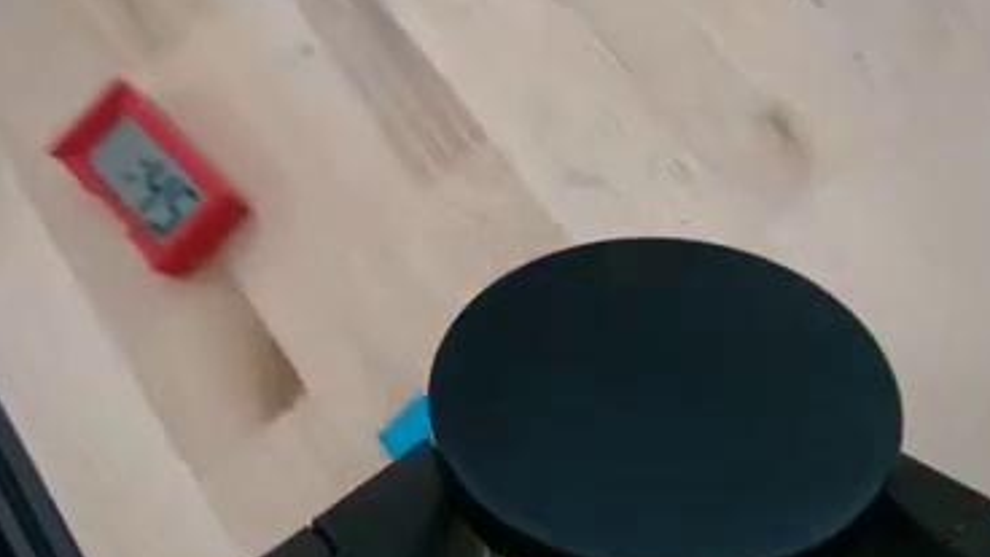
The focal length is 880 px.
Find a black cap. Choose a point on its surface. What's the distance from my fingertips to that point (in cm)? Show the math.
Where the fingertips would meet: pixel (639, 450), depth ≈ 10.9 cm
Black cap: pixel (668, 415), depth ≈ 8.2 cm
Forward = object depth − fingertip depth = 8.2 − 10.9 = -2.7 cm
Right of the fingertips ≈ 0.0 cm
Down from the fingertips ≈ -0.8 cm
Total distance = √(forward² + right² + down²) = √((-2.7)² + 0.0² + (-0.8)²) = 2.8 cm
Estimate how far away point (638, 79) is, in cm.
28.6
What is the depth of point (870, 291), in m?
0.262
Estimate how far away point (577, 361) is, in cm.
8.7
